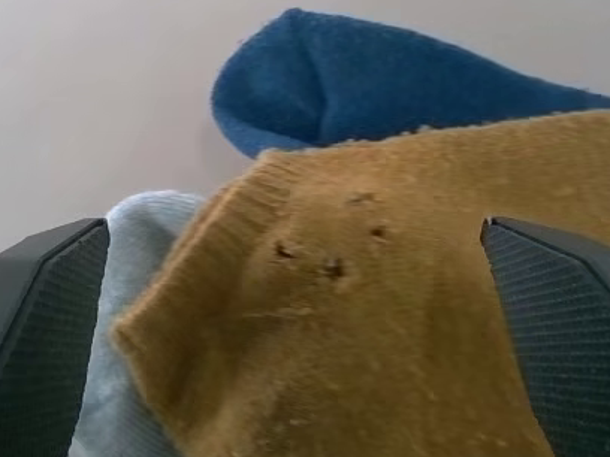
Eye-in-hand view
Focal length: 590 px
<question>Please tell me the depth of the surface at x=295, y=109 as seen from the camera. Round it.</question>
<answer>20 cm.</answer>
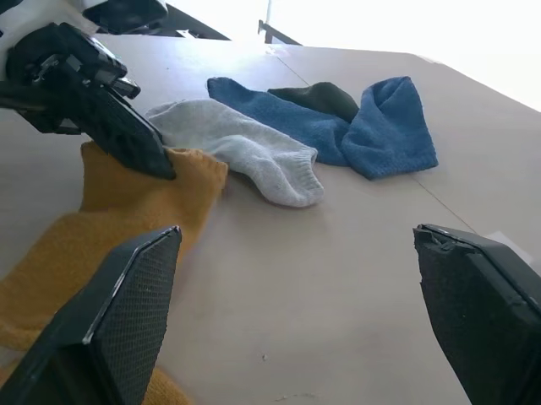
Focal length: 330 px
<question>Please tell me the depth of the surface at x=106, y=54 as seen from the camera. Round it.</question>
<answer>20 cm.</answer>
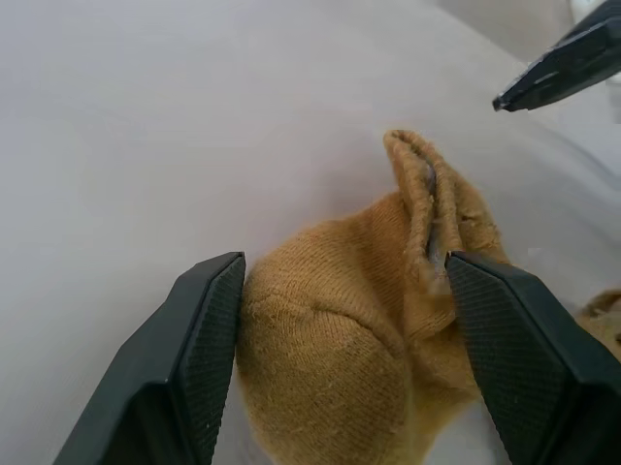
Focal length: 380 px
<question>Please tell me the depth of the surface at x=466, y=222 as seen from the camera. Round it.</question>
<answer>13 cm.</answer>
